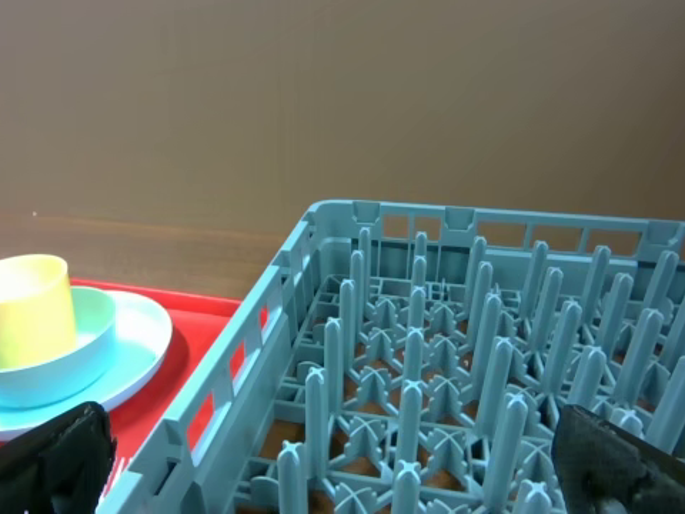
[INFO] viewer distance to the spot at pixel <237, 60>: 57.3 cm
[INFO] deeper of the spot at pixel <610, 436> and the spot at pixel <545, 92>: the spot at pixel <545, 92>
[INFO] distance from camera to the spot at pixel <267, 261>: 58.0 cm
[INFO] farther of the spot at pixel <136, 441> and the spot at pixel <595, 136>: the spot at pixel <595, 136>
[INFO] distance the spot at pixel <595, 136> to the spot at pixel <243, 66>: 43.0 cm
[INFO] estimated depth of the spot at pixel <243, 66>: 57.4 cm
